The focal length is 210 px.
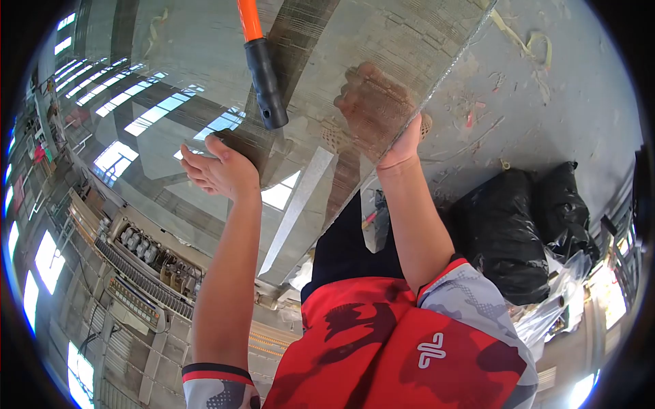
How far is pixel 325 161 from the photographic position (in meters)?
0.284

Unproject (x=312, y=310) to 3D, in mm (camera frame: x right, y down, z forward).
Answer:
(-43, 275, 467)

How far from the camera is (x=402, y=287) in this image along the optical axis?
1.377ft

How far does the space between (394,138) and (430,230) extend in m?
0.143

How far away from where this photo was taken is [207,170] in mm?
293

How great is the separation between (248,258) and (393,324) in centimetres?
22.7

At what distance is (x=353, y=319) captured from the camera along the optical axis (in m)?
0.289

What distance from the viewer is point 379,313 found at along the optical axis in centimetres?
29.1

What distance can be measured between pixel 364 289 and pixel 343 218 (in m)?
0.257

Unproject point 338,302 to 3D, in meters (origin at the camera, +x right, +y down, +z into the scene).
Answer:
(0.018, 0.232, 0.430)

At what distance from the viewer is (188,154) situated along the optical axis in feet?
0.967

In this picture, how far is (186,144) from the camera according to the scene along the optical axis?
0.980 ft

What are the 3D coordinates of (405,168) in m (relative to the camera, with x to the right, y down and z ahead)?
(0.101, -0.041, 0.267)

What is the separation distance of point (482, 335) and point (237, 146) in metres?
0.406

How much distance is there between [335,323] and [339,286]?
0.570ft

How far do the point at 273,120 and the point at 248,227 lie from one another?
5.90 inches

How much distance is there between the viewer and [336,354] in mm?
214

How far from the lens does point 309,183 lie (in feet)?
1.022
